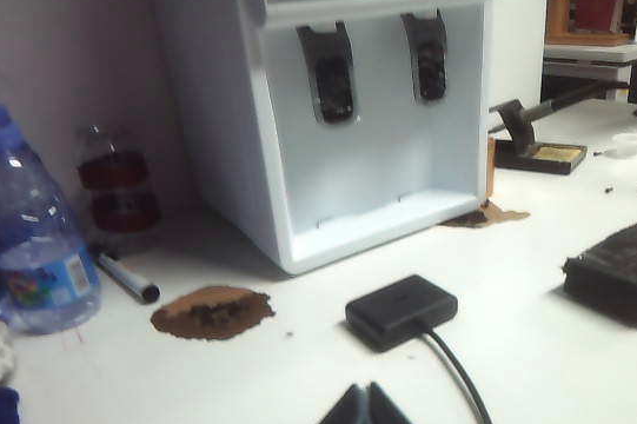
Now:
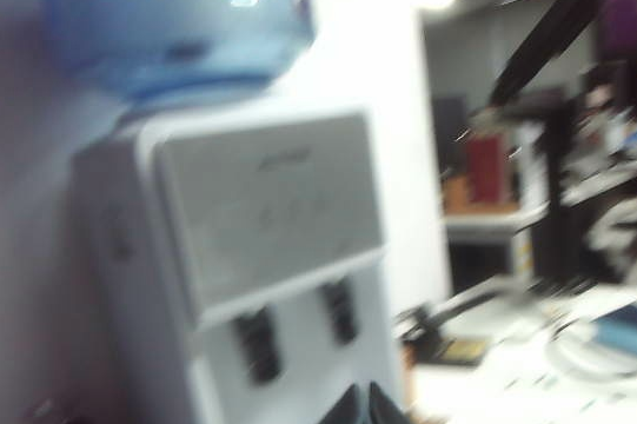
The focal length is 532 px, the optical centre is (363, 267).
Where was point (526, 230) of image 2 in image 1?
[633, 67]
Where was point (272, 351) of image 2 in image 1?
[345, 86]
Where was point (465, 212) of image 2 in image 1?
[565, 39]
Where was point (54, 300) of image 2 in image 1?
[108, 10]
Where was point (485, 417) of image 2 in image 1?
[574, 215]
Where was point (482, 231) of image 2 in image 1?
[581, 62]
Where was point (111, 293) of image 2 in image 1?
[170, 6]
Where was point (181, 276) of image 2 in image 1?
out of view
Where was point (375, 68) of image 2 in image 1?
out of view
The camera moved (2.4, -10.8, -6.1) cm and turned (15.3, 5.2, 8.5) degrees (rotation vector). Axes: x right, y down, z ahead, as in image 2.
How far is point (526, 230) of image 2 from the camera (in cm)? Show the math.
In image 1: (633, 67)
Lens distortion: small
With the camera's turn undone = (633, 67) rotated by (-15.3, -5.2, -8.5) degrees = (540, 192)
Shift in y = 192 − 230 = -38 px
Pixels from centre = 192 − 267 = -75 px
Depth = (focal length × move down − pixels from centre × move ahead) / shift = (532 × (-10.8) − (-75) × (-6.1)) / (-38) = (-5745.6 − 457.5) / (-38) = -6203.1 / (-38) = 163.2 cm
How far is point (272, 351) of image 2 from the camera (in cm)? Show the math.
In image 1: (345, 86)
Lens distortion: small
With the camera's turn undone = (345, 86) rotated by (-15.3, -5.2, -8.5) degrees = (283, 241)
Shift in y = 241 − 351 = -110 px
Pixels from centre = 241 − 267 = -26 px
Depth = (focal length × move down − pixels from centre × move ahead) / shift = (532 × (-10.8) − (-26) × (-6.1)) / (-110) = (-5745.6 − 158.6) / (-110) = -5904.2 / (-110) = 53.7 cm
